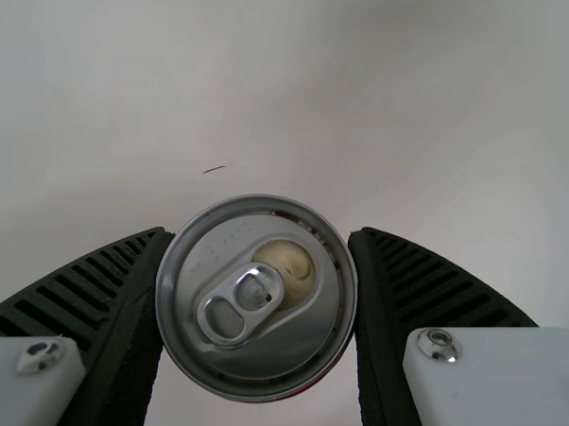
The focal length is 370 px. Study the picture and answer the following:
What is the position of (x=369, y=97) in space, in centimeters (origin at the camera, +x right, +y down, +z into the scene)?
(7.6, -10.3, 32.7)

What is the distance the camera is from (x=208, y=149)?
307mm

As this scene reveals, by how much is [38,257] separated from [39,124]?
0.366 feet

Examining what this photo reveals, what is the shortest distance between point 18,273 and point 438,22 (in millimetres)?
424

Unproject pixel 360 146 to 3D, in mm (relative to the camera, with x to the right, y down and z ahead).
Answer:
(65, -57, 314)

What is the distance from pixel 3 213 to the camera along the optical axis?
0.933ft

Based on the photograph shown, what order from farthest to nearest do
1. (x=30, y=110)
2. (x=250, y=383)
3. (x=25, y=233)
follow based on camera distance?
(x=30, y=110)
(x=25, y=233)
(x=250, y=383)

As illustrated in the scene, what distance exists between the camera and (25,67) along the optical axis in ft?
1.033

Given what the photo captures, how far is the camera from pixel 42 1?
1.087 ft

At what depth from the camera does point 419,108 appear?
1.072 ft

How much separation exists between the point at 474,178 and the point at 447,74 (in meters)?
0.104

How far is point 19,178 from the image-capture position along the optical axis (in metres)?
0.292

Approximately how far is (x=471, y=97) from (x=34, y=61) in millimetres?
390

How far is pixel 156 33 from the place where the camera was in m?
0.331

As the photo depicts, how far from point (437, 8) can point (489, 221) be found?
21.7 cm

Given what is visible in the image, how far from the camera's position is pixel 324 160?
0.310 meters

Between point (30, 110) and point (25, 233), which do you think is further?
point (30, 110)

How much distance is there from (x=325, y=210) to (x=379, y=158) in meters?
0.067

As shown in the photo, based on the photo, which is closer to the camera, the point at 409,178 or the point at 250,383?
the point at 250,383

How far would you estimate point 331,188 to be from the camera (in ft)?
0.997

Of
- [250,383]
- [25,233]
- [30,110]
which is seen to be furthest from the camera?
[30,110]

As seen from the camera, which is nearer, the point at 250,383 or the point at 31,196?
the point at 250,383

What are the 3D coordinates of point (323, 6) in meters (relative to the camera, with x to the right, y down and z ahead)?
(0.038, -0.199, 0.348)
